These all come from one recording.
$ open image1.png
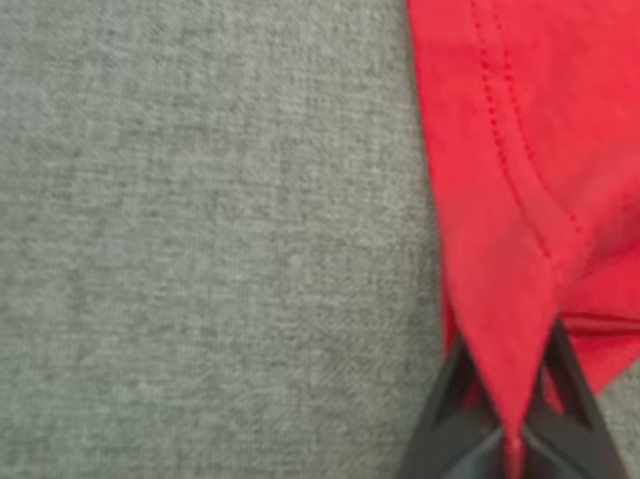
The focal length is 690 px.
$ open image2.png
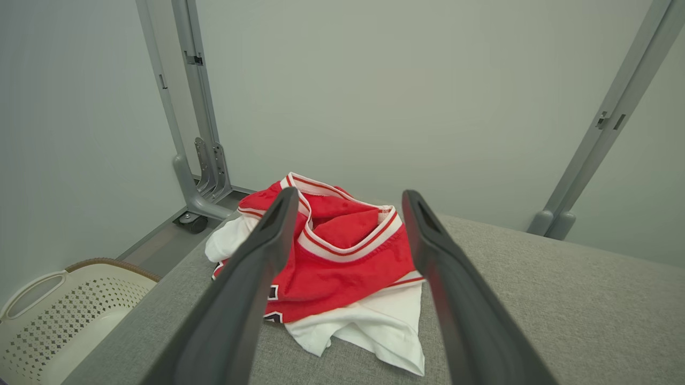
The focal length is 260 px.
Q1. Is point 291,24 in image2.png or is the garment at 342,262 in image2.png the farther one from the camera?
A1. Point 291,24 in image2.png.

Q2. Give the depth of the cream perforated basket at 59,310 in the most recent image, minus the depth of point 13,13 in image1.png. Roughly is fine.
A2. 307mm.

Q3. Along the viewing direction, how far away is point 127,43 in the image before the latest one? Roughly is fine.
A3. 112mm.

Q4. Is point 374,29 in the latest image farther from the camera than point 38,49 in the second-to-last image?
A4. Yes.

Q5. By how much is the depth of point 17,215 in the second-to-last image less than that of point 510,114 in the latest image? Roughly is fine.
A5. 407mm.

